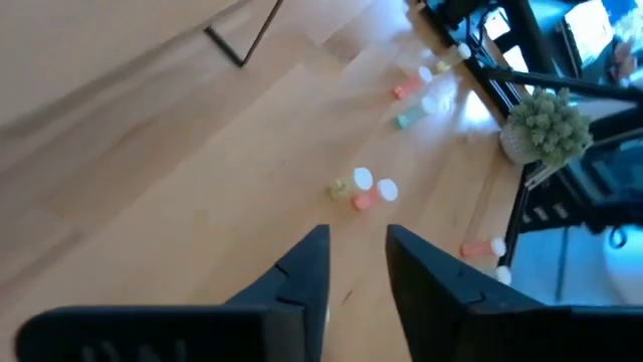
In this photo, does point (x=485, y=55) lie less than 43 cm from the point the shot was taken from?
No

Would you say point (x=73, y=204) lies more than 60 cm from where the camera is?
No

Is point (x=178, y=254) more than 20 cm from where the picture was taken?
Yes

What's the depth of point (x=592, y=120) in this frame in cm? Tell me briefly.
Depth: 64.9 cm.

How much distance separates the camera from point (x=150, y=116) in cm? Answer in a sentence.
It's 31.0 cm away.

